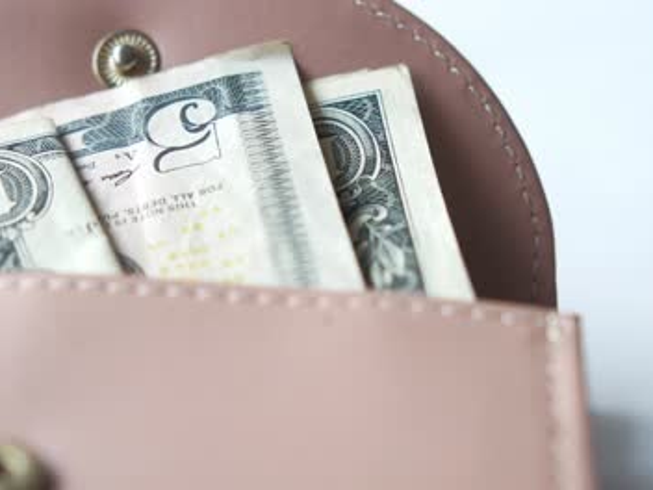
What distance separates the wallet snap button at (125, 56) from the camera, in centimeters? About 28.5cm.
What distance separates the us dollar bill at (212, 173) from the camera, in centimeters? About 27.1cm.
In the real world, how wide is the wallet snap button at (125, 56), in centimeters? About 1.1cm.
